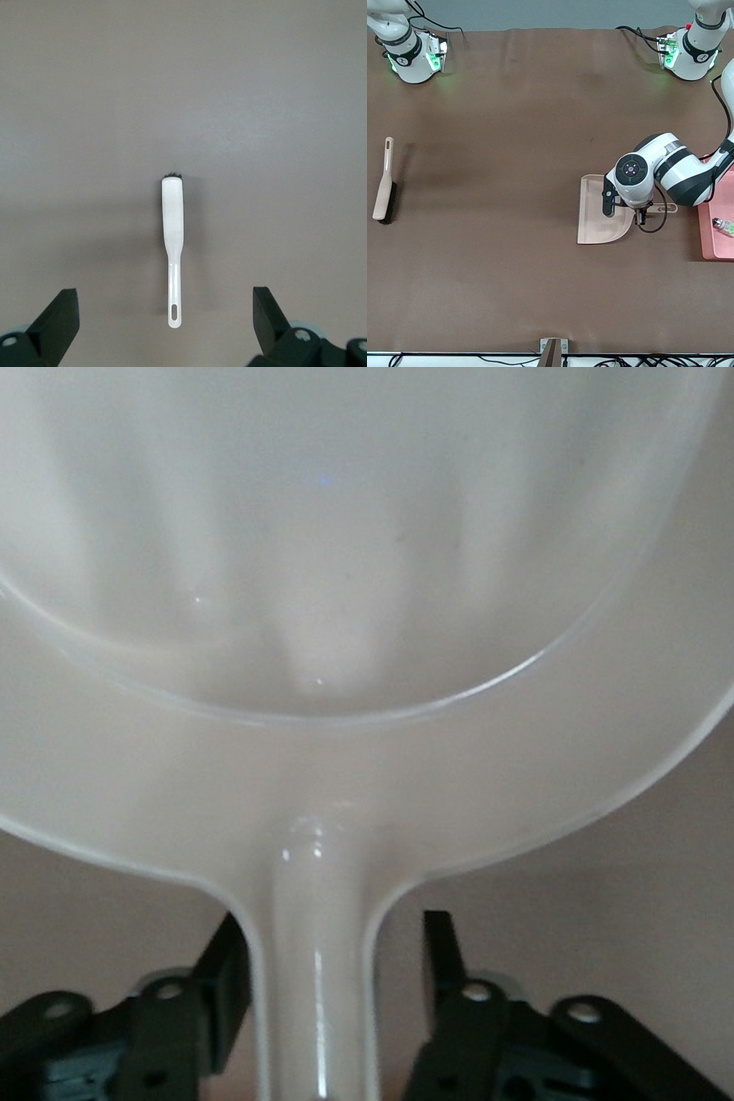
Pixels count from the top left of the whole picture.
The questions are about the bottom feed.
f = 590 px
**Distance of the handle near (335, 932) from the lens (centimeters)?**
14.0 centimeters

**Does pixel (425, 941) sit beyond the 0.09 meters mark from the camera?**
yes

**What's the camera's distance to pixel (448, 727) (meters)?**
0.173 meters

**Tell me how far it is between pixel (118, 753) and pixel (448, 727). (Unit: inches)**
3.6 inches

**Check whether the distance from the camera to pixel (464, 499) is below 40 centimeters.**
yes

